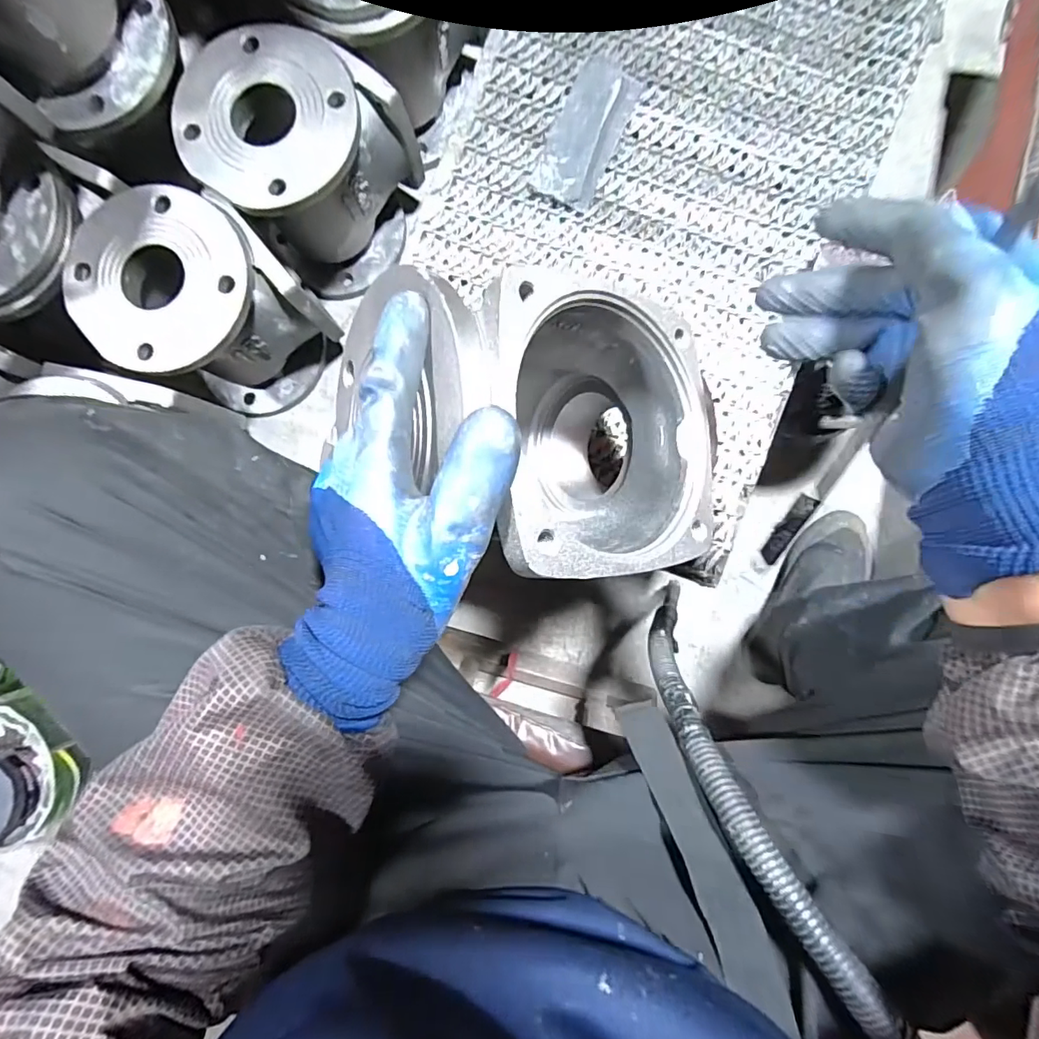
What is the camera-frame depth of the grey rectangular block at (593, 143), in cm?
47.1
